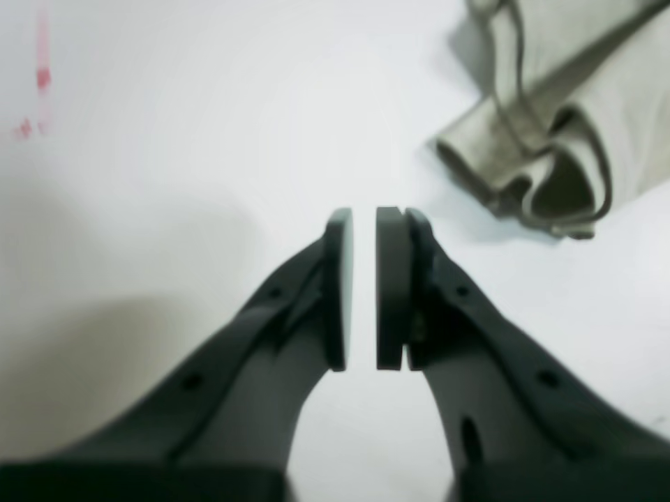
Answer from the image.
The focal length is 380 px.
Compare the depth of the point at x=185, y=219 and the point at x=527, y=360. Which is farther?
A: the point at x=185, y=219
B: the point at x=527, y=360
A
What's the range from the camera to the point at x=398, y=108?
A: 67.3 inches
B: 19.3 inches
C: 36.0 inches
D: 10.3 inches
D
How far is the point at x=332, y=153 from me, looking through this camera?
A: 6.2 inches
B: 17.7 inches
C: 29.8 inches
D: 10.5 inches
D
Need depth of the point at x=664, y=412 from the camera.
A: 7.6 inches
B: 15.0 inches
A
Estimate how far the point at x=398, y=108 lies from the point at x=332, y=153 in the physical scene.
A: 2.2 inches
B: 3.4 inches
A
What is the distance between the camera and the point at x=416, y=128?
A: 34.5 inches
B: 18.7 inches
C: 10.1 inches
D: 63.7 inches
C
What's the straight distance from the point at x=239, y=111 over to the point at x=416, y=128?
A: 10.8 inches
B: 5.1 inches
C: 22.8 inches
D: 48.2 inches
B
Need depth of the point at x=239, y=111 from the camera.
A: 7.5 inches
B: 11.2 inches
B
